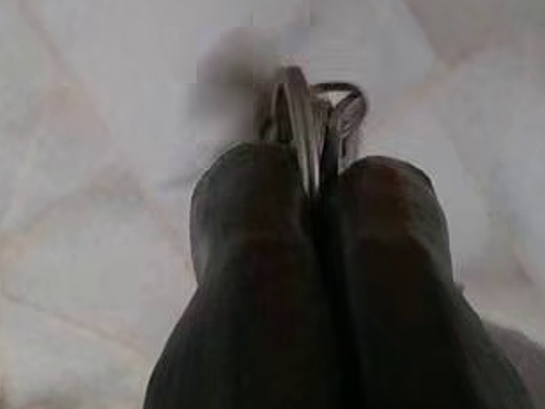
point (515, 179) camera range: 66.9 centimetres.
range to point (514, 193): 66.9 centimetres.
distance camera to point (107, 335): 67.5 centimetres.
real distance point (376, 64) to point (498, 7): 12.6 centimetres.
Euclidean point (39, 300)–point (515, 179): 45.9 centimetres.
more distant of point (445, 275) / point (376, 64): Point (376, 64).
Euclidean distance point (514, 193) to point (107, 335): 40.2 centimetres.
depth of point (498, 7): 66.4 centimetres.
